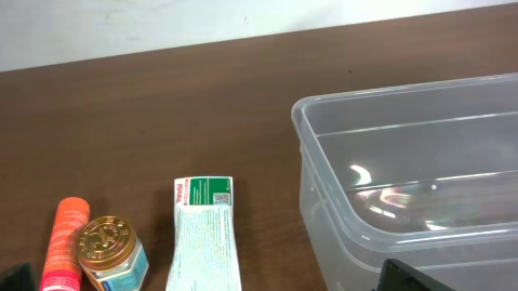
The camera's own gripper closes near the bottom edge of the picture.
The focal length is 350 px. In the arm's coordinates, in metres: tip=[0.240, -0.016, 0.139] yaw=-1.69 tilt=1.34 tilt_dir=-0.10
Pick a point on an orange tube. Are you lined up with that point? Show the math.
Orange tube: at (60, 286)
Where the gripper would land if lowered straight down: below the image
Gap right in the image: about -0.112 m
Gap up in the image: about 0.073 m
Image right, in the arm's axes = (cos(yaw), sin(yaw)) = (cos(-1.69), sin(-1.69)) = (-0.119, -0.993)
Image up, in the arm's axes = (-sin(yaw), cos(yaw)) = (0.993, -0.119)
Move = gap right * image right + gap up * image up = -0.112 * (-0.119, -0.993) + 0.073 * (0.993, -0.119) = (0.086, 0.103) m
Goal = tip + move = (0.240, -0.016) + (0.086, 0.103) = (0.326, 0.087) m
Length of the move = sqrt(0.086^2 + 0.103^2) = 0.134 m
Lined up (within 0.02 m)? 0.134 >= 0.02, so no
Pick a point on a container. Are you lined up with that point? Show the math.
Container: at (113, 258)
Where the gripper would land if lowered straight down: below the image
Gap right in the image: about -0.073 m
Gap up in the image: about 0.083 m
Image right, in the arm's axes = (cos(yaw), sin(yaw)) = (cos(-1.69), sin(-1.69)) = (-0.119, -0.993)
Image up, in the arm's axes = (-sin(yaw), cos(yaw)) = (0.993, -0.119)
Move = gap right * image right + gap up * image up = -0.073 * (-0.119, -0.993) + 0.083 * (0.993, -0.119) = (0.091, 0.063) m
Goal = tip + move = (0.240, -0.016) + (0.091, 0.063) = (0.331, 0.047) m
Length of the move = sqrt(0.091^2 + 0.063^2) = 0.111 m
Lined up (within 0.02 m)? 0.111 >= 0.02, so no
